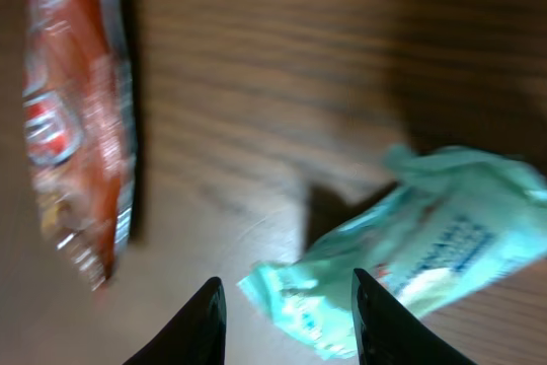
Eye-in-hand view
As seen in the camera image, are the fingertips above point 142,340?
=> yep
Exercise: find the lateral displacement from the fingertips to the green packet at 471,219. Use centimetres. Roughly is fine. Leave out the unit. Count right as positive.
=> 7
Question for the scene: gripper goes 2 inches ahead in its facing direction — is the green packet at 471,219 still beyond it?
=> nope
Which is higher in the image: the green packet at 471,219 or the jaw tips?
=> the green packet at 471,219
